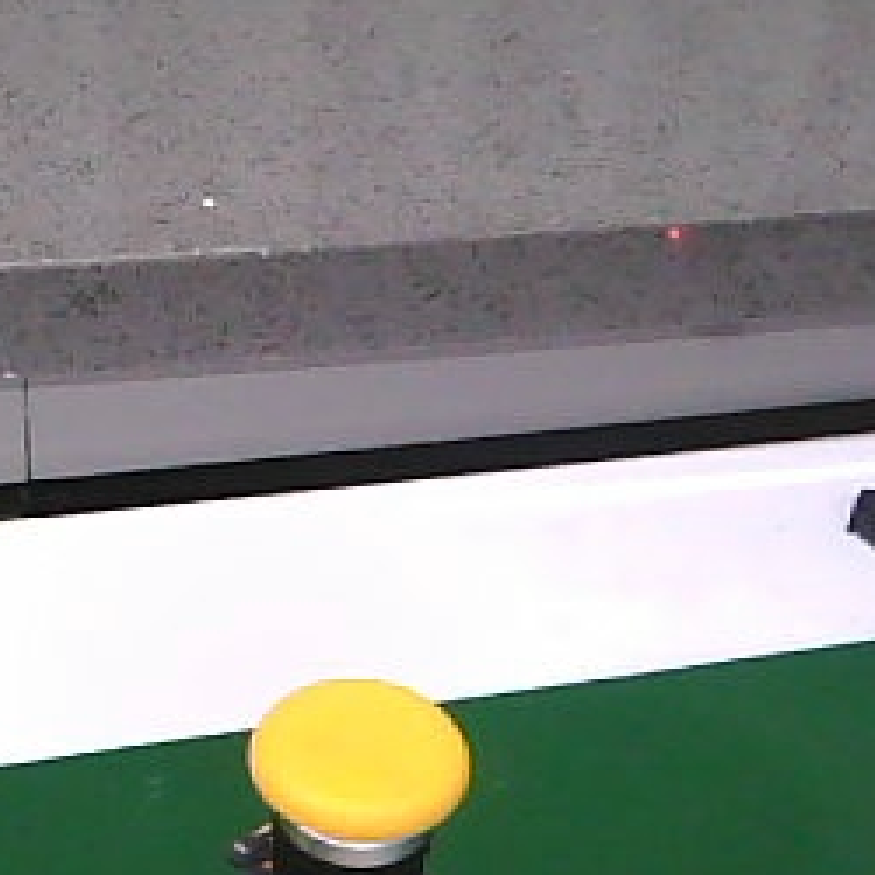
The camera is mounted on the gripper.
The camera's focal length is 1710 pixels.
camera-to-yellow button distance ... 29.1 centimetres
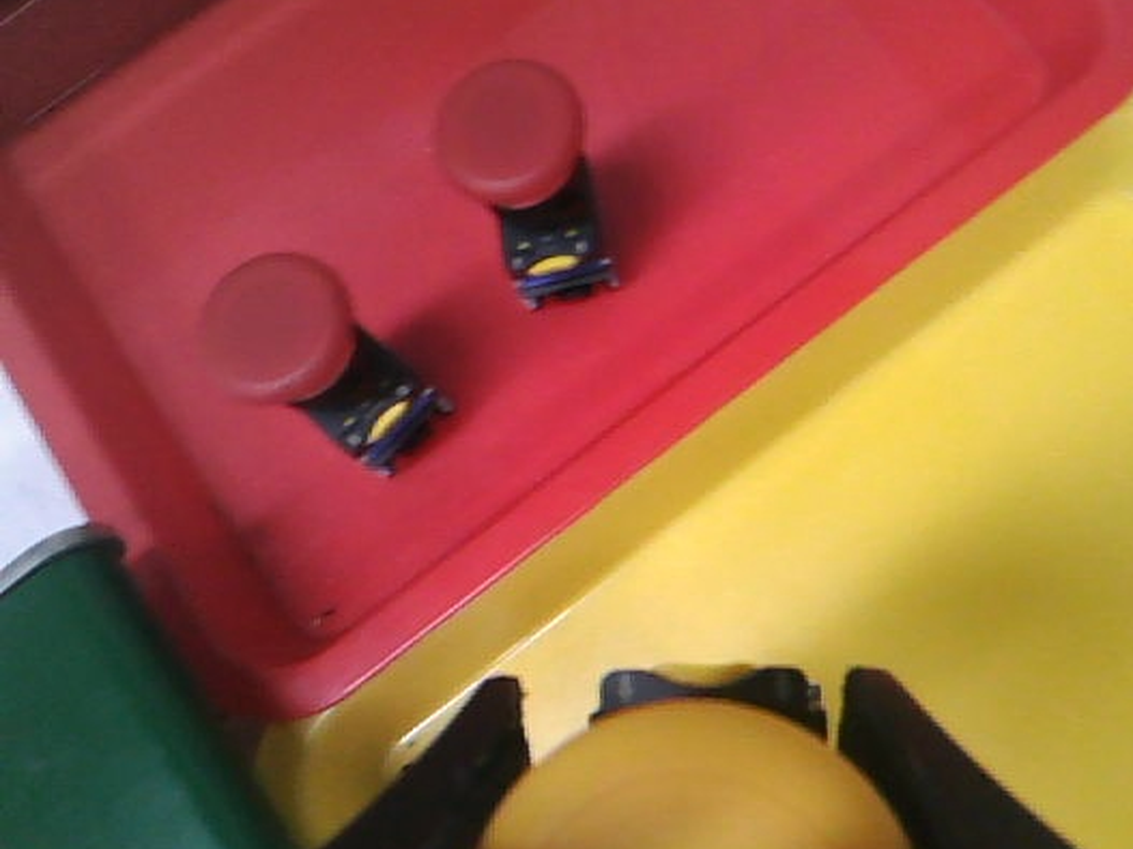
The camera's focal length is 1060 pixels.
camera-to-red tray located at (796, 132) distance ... 34.0 centimetres
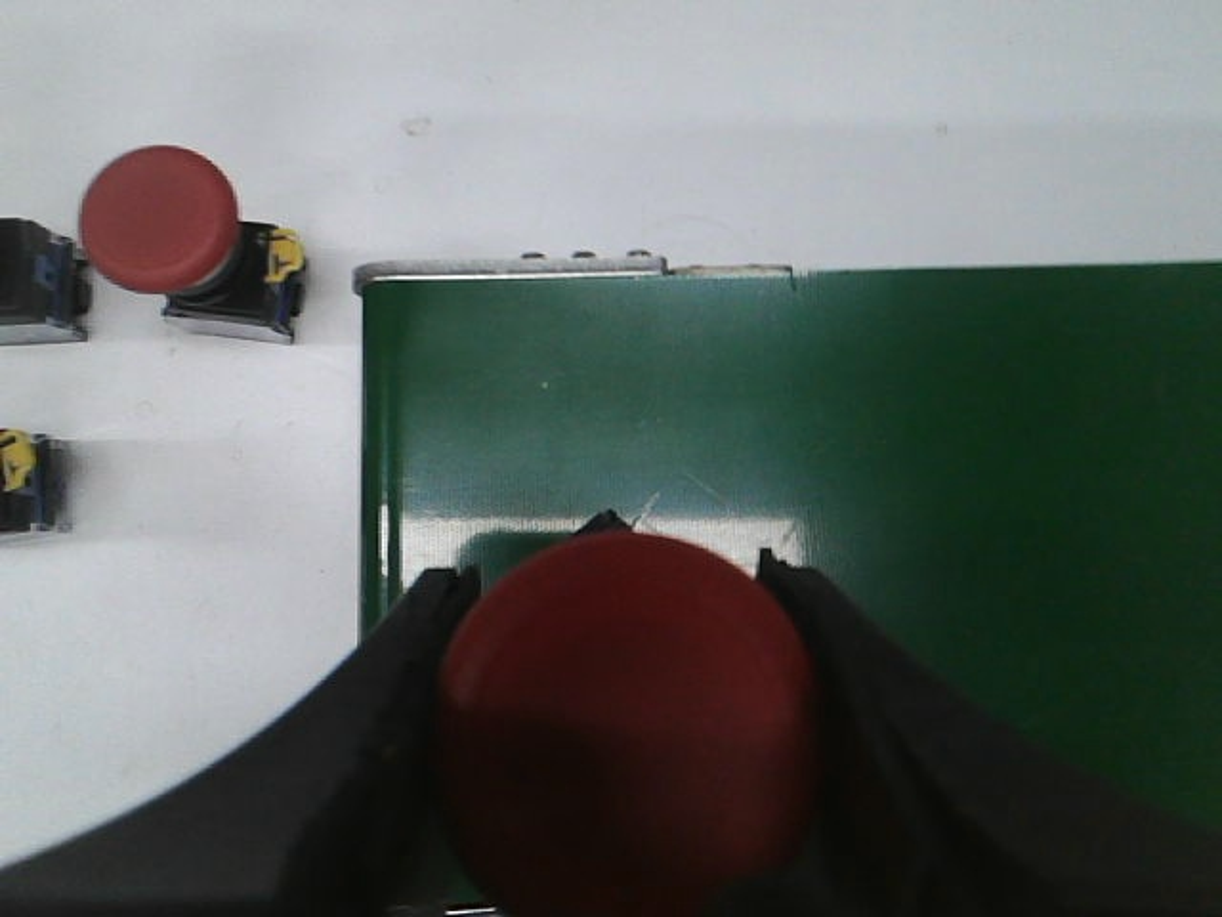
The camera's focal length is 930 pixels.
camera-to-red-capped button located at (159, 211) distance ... 23.2 centimetres
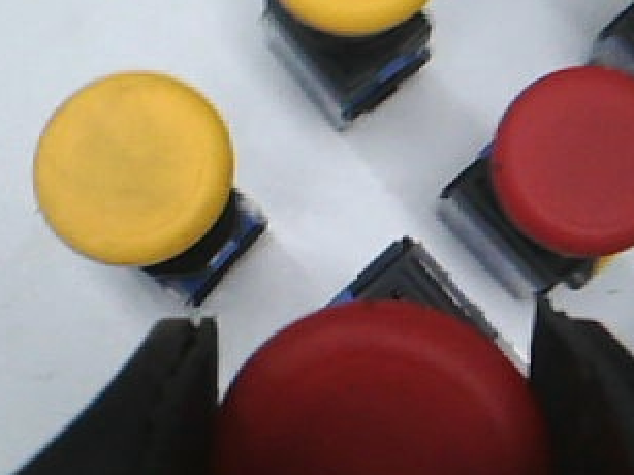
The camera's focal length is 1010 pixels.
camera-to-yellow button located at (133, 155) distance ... 19.5 centimetres
